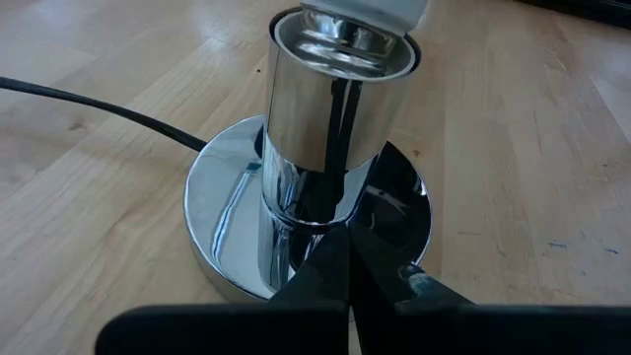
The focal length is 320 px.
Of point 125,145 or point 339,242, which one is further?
point 125,145

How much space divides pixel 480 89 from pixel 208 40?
212mm

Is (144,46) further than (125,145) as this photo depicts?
Yes

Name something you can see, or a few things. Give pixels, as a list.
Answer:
- chrome socket column (330,108)
- round chrome disc (222,232)

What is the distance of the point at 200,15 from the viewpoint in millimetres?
262

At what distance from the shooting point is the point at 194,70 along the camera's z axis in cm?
21.6

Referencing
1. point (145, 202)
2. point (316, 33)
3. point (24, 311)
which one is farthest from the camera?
point (145, 202)

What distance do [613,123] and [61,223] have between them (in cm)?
35.5

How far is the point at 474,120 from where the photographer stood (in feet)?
0.721

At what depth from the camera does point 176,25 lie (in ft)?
0.813

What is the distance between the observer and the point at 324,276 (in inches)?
2.66

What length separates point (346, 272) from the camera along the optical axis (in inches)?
2.76

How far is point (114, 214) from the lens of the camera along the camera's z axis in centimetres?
14.8

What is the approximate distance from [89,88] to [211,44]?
0.088 m

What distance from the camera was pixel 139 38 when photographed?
23.0cm

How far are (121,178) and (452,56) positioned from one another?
259mm

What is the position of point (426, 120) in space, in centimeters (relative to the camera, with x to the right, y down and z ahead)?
(7.3, -4.0, 21.3)

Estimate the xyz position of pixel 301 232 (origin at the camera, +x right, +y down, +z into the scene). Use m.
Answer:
(-0.006, 0.018, 0.111)
